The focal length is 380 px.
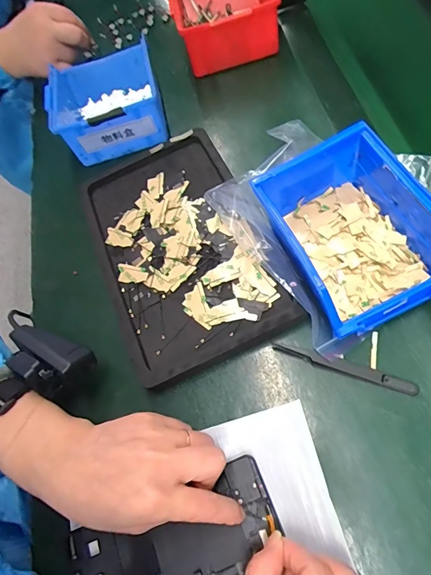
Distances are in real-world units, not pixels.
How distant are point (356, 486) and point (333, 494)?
0.018m

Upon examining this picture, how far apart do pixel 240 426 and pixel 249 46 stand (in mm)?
487

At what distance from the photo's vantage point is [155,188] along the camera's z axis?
0.435 metres

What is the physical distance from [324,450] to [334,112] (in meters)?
0.367

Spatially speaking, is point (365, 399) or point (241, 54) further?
point (241, 54)

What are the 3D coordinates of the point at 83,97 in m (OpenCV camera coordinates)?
(-0.195, -0.279, 0.559)

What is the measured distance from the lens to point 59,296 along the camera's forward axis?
40.8 cm

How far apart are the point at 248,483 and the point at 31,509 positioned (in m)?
0.194

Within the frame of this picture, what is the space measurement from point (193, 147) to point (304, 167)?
0.570ft

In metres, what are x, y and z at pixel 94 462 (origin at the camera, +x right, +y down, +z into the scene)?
(-0.078, 0.112, 0.245)

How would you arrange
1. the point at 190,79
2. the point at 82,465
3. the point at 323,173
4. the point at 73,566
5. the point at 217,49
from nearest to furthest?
the point at 82,465 → the point at 73,566 → the point at 323,173 → the point at 217,49 → the point at 190,79

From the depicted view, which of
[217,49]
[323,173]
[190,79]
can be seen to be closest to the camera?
[323,173]

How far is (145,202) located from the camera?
1.386ft

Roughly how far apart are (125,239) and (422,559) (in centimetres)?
36.1

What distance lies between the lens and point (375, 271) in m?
0.318

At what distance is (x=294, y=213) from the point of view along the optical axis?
36.4 centimetres

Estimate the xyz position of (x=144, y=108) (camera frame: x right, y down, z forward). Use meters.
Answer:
(-0.083, -0.208, 0.442)

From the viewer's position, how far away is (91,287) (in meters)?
0.404

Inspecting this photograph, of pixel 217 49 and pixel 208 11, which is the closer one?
pixel 217 49

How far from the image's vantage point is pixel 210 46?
50.0 cm

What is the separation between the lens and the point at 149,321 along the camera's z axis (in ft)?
1.167

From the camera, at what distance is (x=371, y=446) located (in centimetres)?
28.3

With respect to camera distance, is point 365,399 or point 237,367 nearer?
point 365,399
